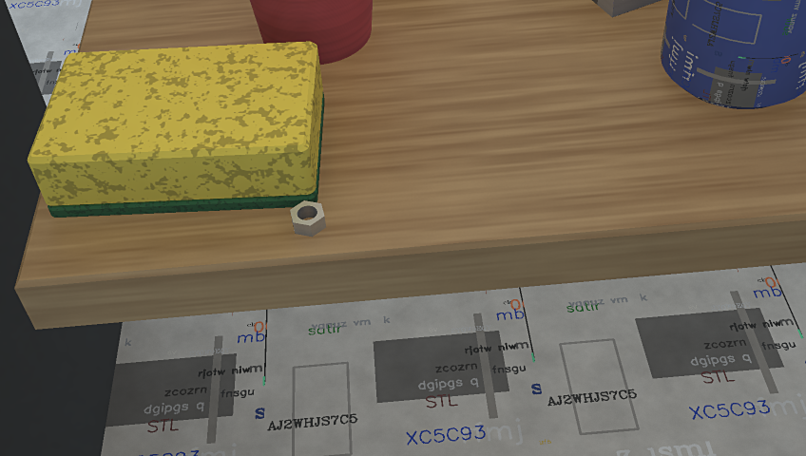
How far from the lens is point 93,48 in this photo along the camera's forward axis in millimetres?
496

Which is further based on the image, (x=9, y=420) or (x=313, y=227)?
(x=9, y=420)

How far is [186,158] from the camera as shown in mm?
388

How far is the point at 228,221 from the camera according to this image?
405mm

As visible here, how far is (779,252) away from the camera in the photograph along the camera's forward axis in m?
0.405

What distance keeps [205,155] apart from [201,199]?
24mm

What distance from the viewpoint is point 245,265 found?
39.0 cm

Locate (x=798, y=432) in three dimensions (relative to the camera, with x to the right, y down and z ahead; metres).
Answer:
(0.516, 0.267, 1.290)

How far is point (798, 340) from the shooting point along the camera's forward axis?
1392 mm

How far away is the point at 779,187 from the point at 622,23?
12.8cm

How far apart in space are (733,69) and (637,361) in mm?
1014

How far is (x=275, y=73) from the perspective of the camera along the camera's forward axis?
0.419m

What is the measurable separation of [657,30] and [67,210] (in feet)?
0.941

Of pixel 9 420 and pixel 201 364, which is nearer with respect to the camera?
pixel 9 420

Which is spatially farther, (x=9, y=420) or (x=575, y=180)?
(x=9, y=420)

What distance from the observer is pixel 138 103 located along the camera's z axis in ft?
1.344

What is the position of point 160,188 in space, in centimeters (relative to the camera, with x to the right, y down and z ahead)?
(-9.8, -1.6, 39.9)
